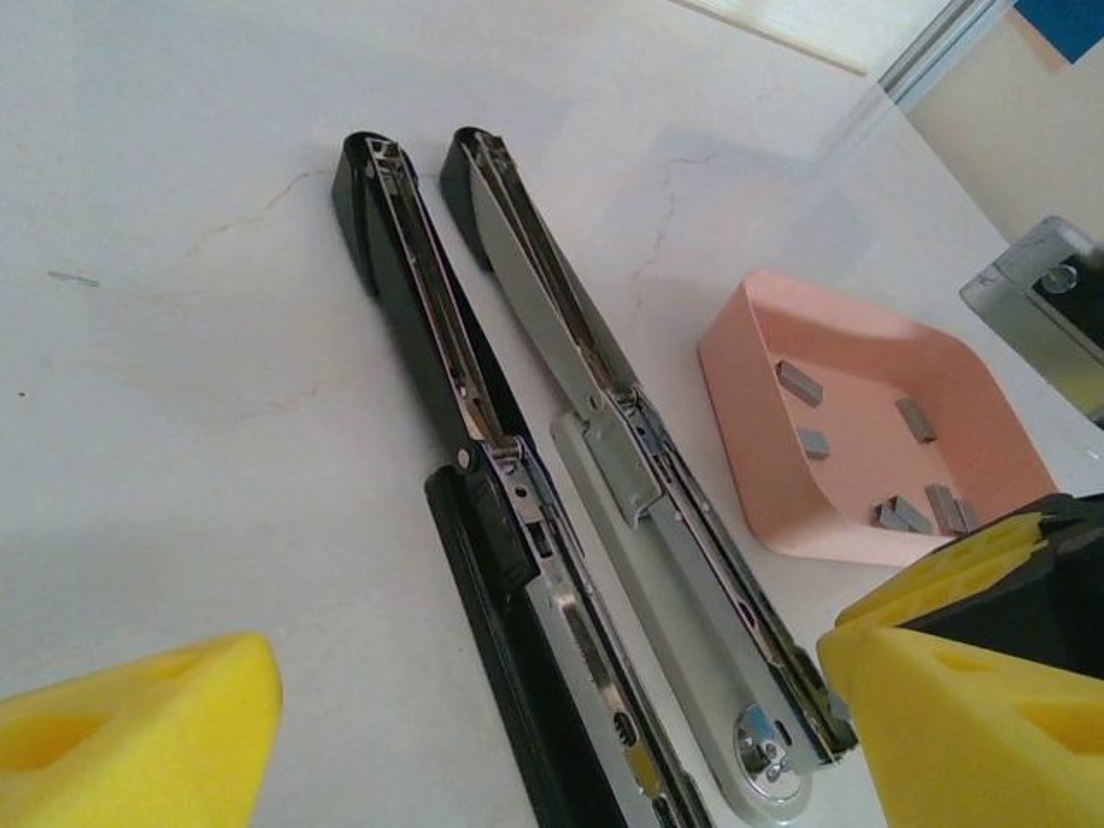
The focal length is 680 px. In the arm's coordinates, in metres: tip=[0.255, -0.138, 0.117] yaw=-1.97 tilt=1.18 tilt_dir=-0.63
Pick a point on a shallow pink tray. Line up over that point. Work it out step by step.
Shallow pink tray: pixel (871, 357)
Going straight down, the gripper lands at: (365, 791)
Error right in the image: about 0.238 m
Error up in the image: about 0.225 m
Image right, in the arm's axes = (cos(yaw), sin(yaw)) = (cos(-1.97), sin(-1.97)) = (-0.389, -0.921)
Image up, in the arm's axes = (-sin(yaw), cos(yaw)) = (0.921, -0.389)
Move = error right * image right + error up * image up = 0.238 * (-0.389, -0.921) + 0.225 * (0.921, -0.389) = (0.115, -0.307) m
New position = tip + move = (0.255, -0.138) + (0.115, -0.307) = (0.370, -0.445) m
Length of the move = sqrt(0.115^2 + (-0.307)^2) = 0.328 m
Lined up before the move (within 0.02 m)? 0.328 >= 0.02, so no
